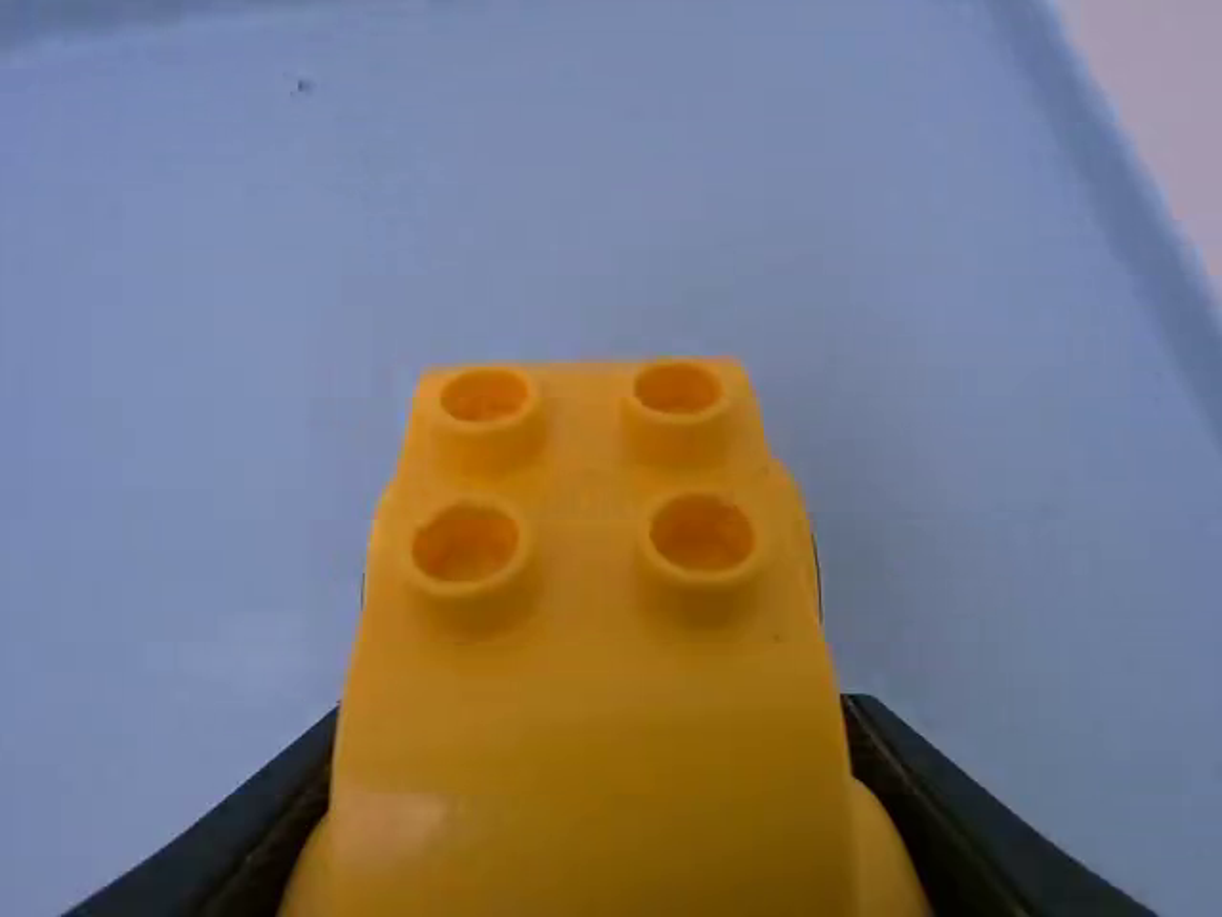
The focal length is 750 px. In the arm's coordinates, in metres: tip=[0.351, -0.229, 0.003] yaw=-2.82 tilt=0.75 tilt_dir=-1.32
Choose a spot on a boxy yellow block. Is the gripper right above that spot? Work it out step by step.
Boxy yellow block: pixel (592, 726)
Spot straight below the gripper: (618, 742)
Error right in the picture ≈ -0.005 m
Error up in the picture ≈ 0.003 m
Picture right, in the arm's axes = (cos(yaw), sin(yaw)) = (cos(-2.82), sin(-2.82)) = (-0.949, -0.316)
Picture up, in the arm's axes = (-sin(yaw), cos(yaw)) = (0.316, -0.949)
Move = error right × picture right + error up × picture up = -0.005 × (-0.949, -0.316) + 0.003 × (0.316, -0.949) = (0.006, -0.001) m
Target = tip + move = (0.351, -0.229) + (0.006, -0.001) = (0.357, -0.230) m
Distance to move = √(0.006² + (-0.001)²) = 0.006 m
Lined up (within 0.02 m)? 0.006 < 0.02, so yes
